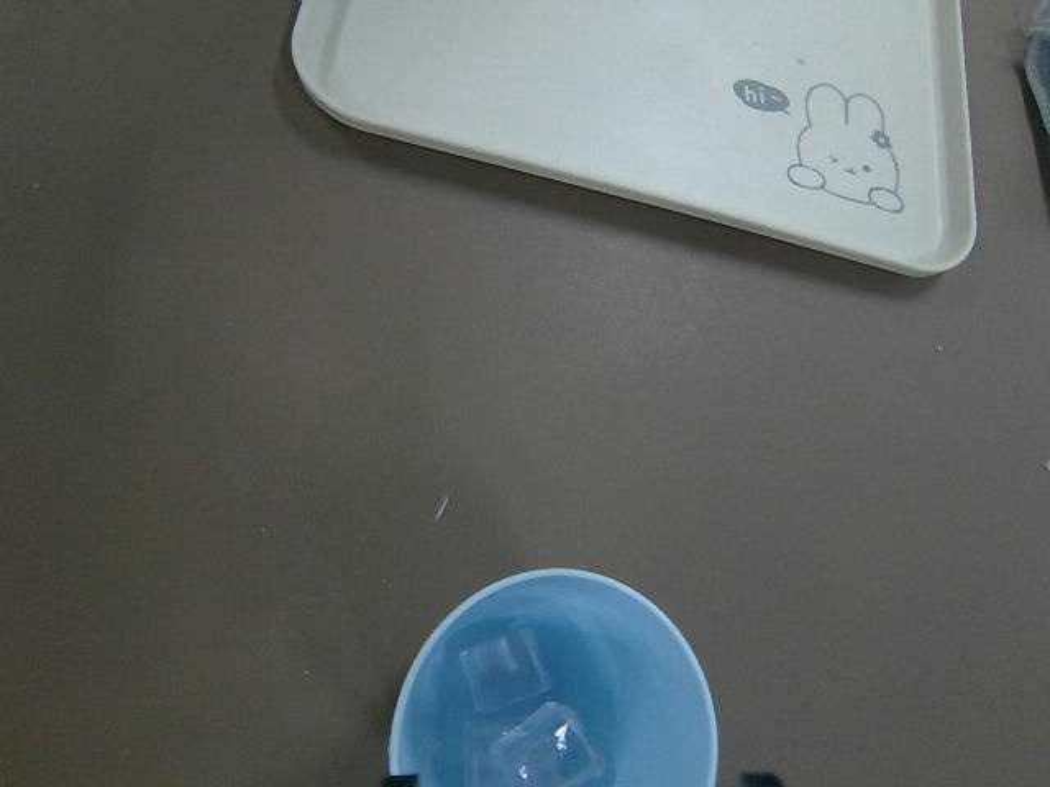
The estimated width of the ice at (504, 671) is 24 mm.
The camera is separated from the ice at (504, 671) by 244 mm.
